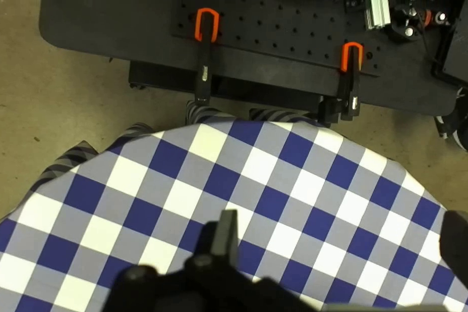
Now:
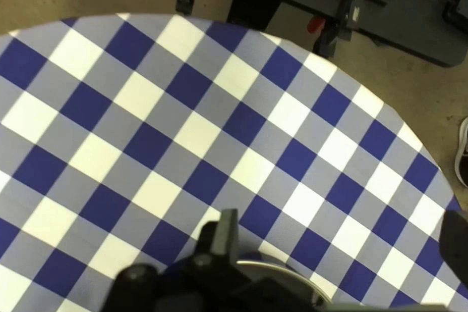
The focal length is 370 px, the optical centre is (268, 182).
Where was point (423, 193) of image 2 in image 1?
[428, 229]
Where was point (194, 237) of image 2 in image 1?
hidden
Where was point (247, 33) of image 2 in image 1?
[263, 125]
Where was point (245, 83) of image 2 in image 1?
[267, 169]
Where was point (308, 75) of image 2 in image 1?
[319, 151]
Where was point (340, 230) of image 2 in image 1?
[361, 273]
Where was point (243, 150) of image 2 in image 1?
[273, 224]
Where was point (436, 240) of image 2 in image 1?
[443, 264]
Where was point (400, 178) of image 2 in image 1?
[408, 220]
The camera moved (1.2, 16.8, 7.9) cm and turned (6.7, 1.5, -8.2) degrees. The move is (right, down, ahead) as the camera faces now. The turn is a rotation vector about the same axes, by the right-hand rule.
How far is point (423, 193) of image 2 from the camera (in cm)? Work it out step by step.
Same point in image 1: (428, 229)
Lens distortion: small
Corrected for the turn = (428, 229) rotated by (-6.7, -1.5, 8.2) degrees = (409, 295)
Disparity in y = 295 - 193 = 102 px
Pixels from centre = 295 - 182 = 113 px
Depth = (focal length * move down - pixels from centre * move ahead) / disparity = (370 * 16.8 - 113 * 7.9) / 102 = (6216 - 892.7) / 102 = 5323.3 / 102 = 52.2 cm
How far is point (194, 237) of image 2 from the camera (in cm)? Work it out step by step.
Same point in image 1: hidden, so can't triangulate
Estimated depth: about 45.9 cm
